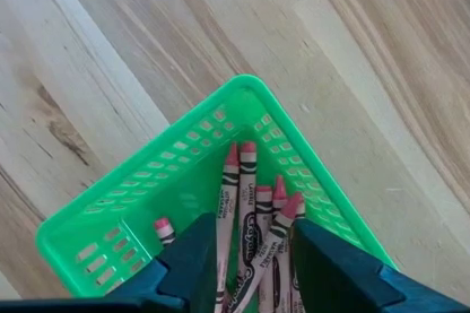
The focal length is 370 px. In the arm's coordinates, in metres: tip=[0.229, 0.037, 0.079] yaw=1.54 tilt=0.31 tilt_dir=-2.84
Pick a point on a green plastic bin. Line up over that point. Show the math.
Green plastic bin: at (98, 243)
Where the gripper would land: (267, 194)
Gap right in the picture ≈ -0.080 m
Gap up in the picture ≈ -0.022 m
Picture right, in the arm's axes = (cos(yaw), sin(yaw)) = (cos(1.54), sin(1.54)) = (0.031, 1.000)
Picture up, in the arm's axes = (-sin(yaw), cos(yaw)) = (-1.000, 0.031)
Move = gap right × picture right + gap up × picture up = -0.080 × (0.031, 1.000) + (-0.022) × (-1.000, 0.031) = (0.020, -0.081) m
Goal = tip + move = (0.229, 0.037) + (0.020, -0.081) = (0.249, -0.044) m
Length of the move = √(0.020² + (-0.081)²) = 0.083 m
Lined up already (within 0.02 m)? 0.083 ≥ 0.02, so no
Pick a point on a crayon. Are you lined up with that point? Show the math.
Crayon: at (231, 168)
Where the gripper would land: (267, 194)
Gap right in the picture ≈ -0.019 m
Gap up in the picture ≈ 0.012 m
Picture right, in the arm's axes = (cos(yaw), sin(yaw)) = (cos(1.54), sin(1.54)) = (0.031, 1.000)
Picture up, in the arm's axes = (-sin(yaw), cos(yaw)) = (-1.000, 0.031)
Move = gap right × picture right + gap up × picture up = -0.019 × (0.031, 1.000) + 0.012 × (-1.000, 0.031) = (-0.013, -0.019) m
Goal = tip + move = (0.229, 0.037) + (-0.013, -0.019) = (0.216, 0.018) m
Length of the move = √((-0.013)² + (-0.019)²) = 0.023 m
Lined up (within 0.02 m)? 0.023 ≥ 0.02, so no
